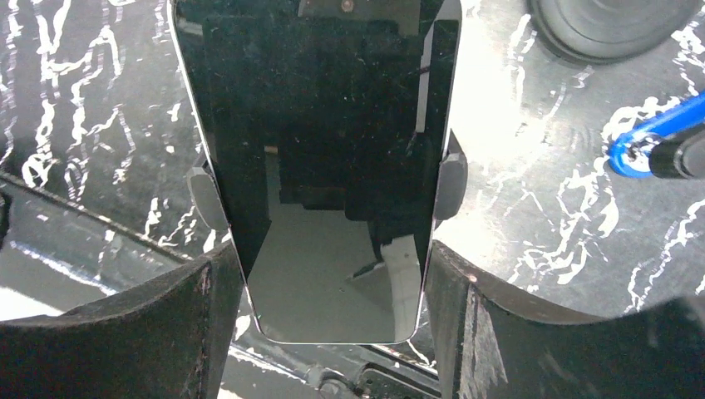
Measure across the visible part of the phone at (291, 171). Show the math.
True size ≈ 8.3 cm
Endpoints: (189, 177), (465, 161)
Size in pixels = √((465 − 189)² + (177 − 161)²) = 276 px
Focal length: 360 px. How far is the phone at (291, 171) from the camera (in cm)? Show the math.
Distance from the camera = focal length × true size / size in pixels = 360 × 8.3 / 276 = 10.8 cm
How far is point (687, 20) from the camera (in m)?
0.242
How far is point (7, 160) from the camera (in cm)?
36.5
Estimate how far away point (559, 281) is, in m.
0.307
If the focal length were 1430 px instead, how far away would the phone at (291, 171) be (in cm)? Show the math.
Distance from the camera = focal length × true size / size in pixels = 1430 × 8.3 / 276 = 43.0 cm
